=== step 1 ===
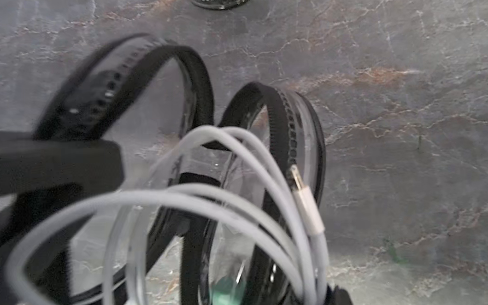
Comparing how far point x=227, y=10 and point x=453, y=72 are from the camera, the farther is point x=227, y=10.
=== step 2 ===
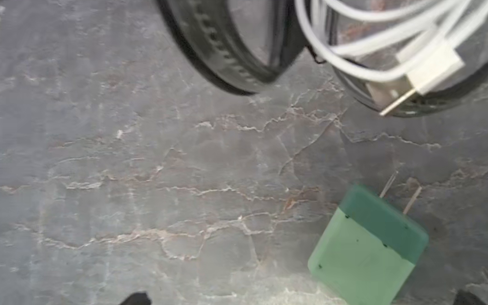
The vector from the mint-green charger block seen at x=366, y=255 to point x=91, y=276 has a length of 20 cm.
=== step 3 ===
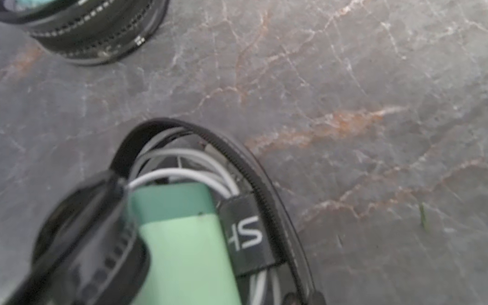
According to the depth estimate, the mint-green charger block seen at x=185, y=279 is 11 cm from the camera.
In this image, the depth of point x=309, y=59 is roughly 14 cm.
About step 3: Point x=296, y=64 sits 14 cm from the camera.
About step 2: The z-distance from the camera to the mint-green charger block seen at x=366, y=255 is 14 cm.
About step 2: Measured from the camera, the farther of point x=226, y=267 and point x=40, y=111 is point x=40, y=111.
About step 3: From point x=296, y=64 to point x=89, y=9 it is 9 cm.
